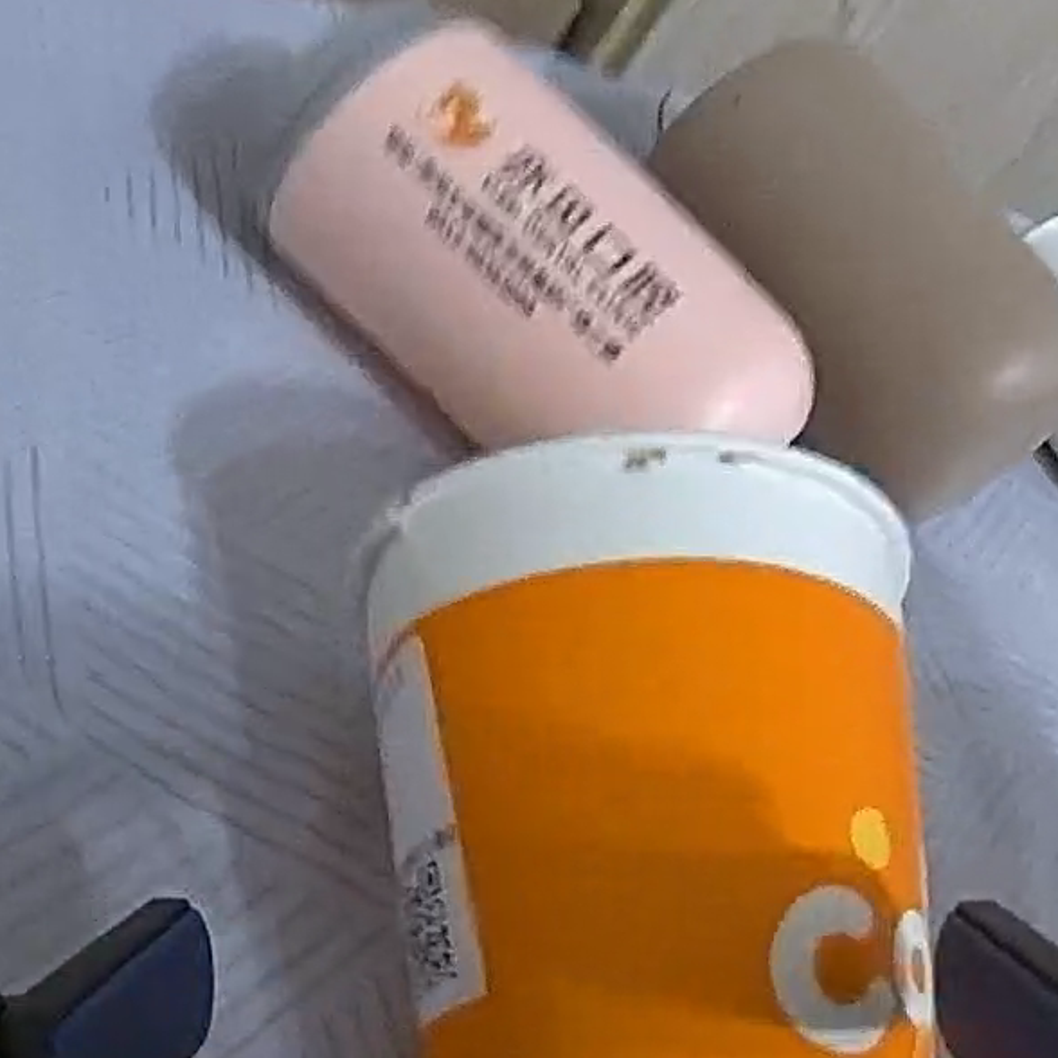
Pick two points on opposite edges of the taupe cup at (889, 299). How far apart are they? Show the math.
True size ≈ 11.8 cm
Edges: (729, 75), (1012, 470)
Apparent size = √((1012 - 729)² + (470 - 75)²) = 486 px
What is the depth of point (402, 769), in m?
0.180
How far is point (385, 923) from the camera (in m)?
0.209
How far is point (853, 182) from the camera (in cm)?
29.6
